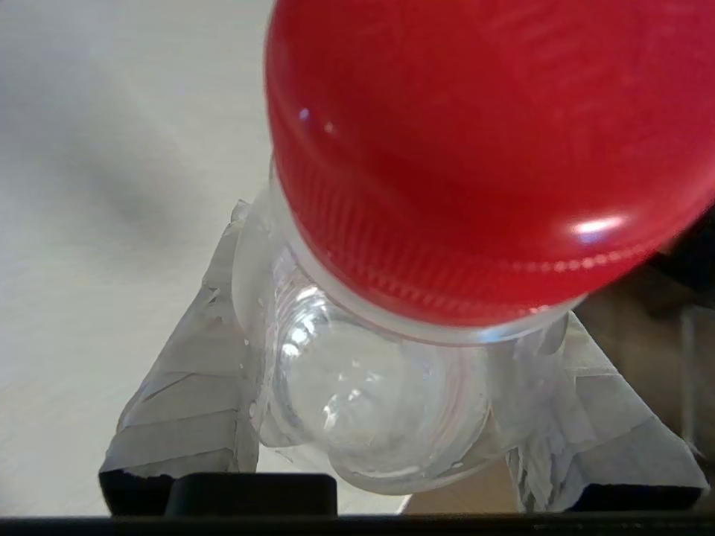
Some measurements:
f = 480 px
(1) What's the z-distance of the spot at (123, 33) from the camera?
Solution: 408 millimeters.
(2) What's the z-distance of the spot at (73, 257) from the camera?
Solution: 327 millimeters.
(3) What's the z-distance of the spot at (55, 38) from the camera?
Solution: 394 millimeters.
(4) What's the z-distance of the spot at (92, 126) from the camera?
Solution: 369 millimeters.
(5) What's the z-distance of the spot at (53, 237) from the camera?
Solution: 330 millimeters.
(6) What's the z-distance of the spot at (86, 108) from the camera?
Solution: 374 millimeters.
